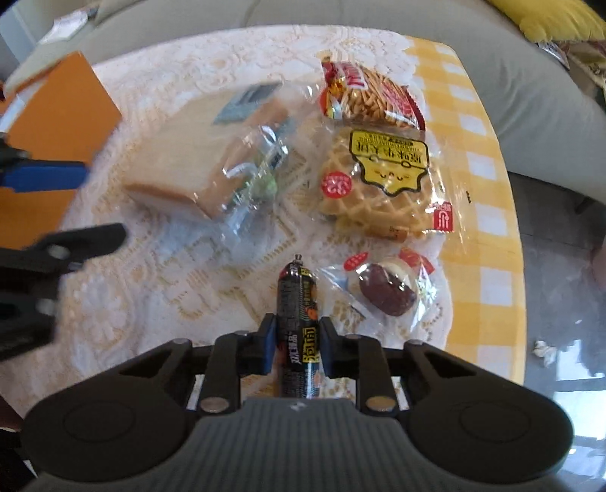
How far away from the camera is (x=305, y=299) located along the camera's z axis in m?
0.13

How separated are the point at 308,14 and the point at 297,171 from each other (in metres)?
0.36

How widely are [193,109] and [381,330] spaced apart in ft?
0.73

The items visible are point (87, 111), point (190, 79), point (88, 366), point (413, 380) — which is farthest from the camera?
point (190, 79)

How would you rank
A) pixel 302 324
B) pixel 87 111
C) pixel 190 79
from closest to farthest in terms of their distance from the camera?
pixel 302 324 < pixel 87 111 < pixel 190 79

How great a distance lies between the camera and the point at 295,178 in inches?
8.17

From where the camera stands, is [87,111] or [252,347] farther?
[87,111]

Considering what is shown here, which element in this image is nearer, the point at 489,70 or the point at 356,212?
the point at 356,212

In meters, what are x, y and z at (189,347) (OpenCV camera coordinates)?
(-0.036, 0.030, 0.086)

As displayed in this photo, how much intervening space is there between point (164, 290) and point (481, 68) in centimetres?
55.2

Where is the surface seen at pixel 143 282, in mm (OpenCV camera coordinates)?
(-115, 20, 187)

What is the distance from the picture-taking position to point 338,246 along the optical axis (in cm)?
18.6

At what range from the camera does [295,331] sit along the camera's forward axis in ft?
0.42

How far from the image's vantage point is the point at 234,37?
12.28 inches

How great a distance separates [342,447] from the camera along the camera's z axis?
0.04m

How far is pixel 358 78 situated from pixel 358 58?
0.434 feet

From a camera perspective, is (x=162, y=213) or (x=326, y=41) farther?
(x=326, y=41)

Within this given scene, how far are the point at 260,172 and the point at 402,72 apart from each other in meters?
0.23

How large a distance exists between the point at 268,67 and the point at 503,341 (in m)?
0.34

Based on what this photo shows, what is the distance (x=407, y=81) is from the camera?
0.814 feet

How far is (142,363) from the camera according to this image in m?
0.07

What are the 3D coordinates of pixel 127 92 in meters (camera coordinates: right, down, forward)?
(-0.235, -0.223, 0.288)

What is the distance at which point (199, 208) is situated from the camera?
0.15 meters
